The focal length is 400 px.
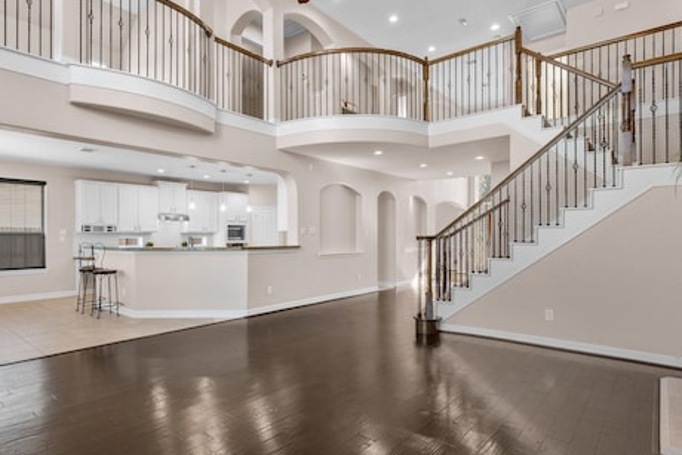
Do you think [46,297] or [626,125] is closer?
[626,125]

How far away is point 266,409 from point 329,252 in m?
5.49

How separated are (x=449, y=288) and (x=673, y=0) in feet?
21.2

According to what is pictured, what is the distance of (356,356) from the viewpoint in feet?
14.1

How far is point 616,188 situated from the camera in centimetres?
452

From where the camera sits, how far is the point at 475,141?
6573 mm

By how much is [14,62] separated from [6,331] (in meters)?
3.51

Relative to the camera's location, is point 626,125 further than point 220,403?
Yes

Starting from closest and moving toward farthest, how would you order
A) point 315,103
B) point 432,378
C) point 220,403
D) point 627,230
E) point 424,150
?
point 220,403
point 432,378
point 627,230
point 424,150
point 315,103

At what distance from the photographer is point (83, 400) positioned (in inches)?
113

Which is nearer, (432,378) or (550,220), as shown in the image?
(432,378)

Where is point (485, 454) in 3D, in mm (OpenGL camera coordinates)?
(834, -1340, -2445)

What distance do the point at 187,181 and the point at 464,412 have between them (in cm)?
897

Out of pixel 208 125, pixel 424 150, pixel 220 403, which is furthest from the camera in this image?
pixel 424 150

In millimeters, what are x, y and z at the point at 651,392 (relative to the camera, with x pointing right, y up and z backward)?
(2504, -1350, -3557)

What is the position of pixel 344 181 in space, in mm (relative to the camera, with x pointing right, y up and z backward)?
(25, 961, -8471)

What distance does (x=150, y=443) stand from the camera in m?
2.33

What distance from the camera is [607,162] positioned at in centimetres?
537

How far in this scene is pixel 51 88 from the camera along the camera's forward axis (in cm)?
397

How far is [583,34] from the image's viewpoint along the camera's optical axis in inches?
326

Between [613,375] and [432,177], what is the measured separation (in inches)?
273

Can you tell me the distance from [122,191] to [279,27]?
16.2ft

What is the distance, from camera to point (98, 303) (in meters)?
6.42
